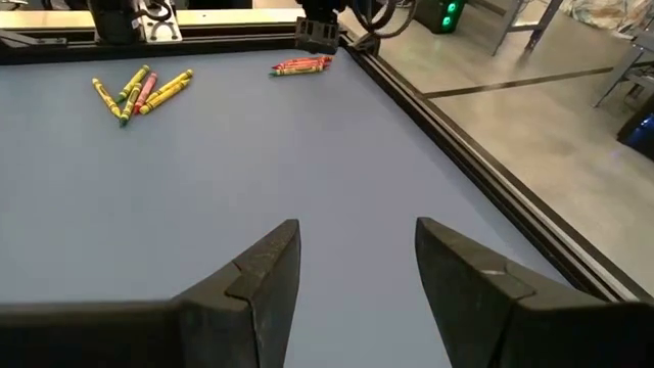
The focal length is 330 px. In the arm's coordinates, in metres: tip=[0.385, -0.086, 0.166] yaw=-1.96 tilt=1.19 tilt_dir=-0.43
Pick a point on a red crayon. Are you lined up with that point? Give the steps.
Red crayon: at (148, 86)
Where the gripper would land if it went straight down: below the picture
Error right in the picture ≈ -0.234 m
Error up in the picture ≈ 0.342 m
Picture right, in the arm's axes = (cos(yaw), sin(yaw)) = (cos(-1.96), sin(-1.96)) = (-0.379, -0.925)
Picture up, in the arm's axes = (-sin(yaw), cos(yaw)) = (0.925, -0.379)
Move = error right * picture right + error up * picture up = -0.234 * (-0.379, -0.925) + 0.342 * (0.925, -0.379) = (0.405, 0.087) m
Target = tip + move = (0.385, -0.086) + (0.405, 0.087) = (0.790, 0.001) m
Distance to move = sqrt(0.405^2 + 0.087^2) = 0.414 m
Lined up (within 0.02 m)? 0.414 >= 0.02, so no
